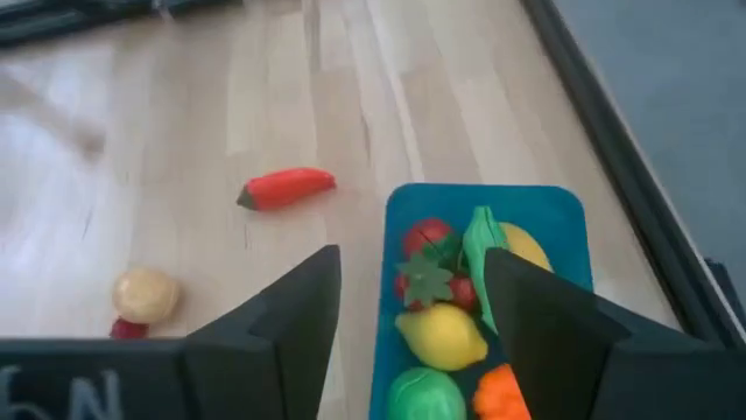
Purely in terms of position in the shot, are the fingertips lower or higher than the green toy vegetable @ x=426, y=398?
Higher.
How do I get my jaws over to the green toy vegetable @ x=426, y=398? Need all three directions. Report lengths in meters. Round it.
0.02 m right; 0.13 m down; 0.08 m forward.
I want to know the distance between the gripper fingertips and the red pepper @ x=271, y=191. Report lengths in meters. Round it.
0.24 m.
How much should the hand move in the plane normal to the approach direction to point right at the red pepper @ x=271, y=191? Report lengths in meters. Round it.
0.10 m left; 0.05 m down.
